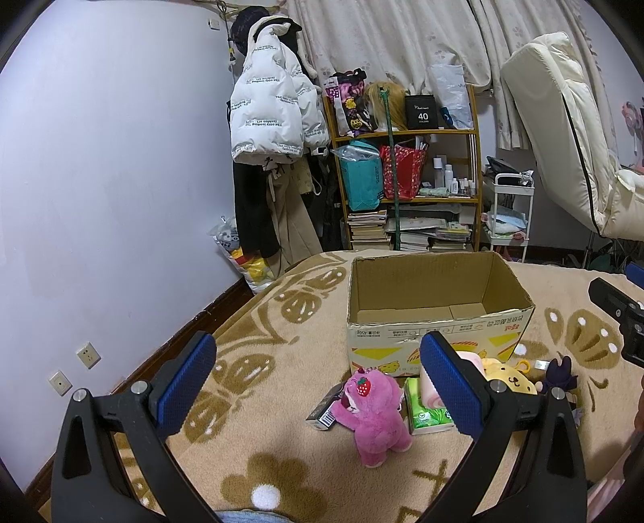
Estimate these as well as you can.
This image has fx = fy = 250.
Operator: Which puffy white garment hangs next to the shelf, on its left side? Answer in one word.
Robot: Jacket
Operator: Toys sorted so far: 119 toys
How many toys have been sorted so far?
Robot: So far, 119 toys have been sorted.
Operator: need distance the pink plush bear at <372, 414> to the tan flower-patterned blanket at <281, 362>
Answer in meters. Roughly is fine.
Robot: 0.20 m
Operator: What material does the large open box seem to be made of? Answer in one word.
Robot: Cardboard
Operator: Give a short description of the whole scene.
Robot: A bedroom is seen from above a tan blanket with a flower pattern, where an open box sits surrounded by plush toys and small packages. Behind it are a shelf filled with bags, bottles and papers, hanging clothes, pale curtains and a cream padded chair. Black gripper jaws with blue pads reach in from the lower left and the right.
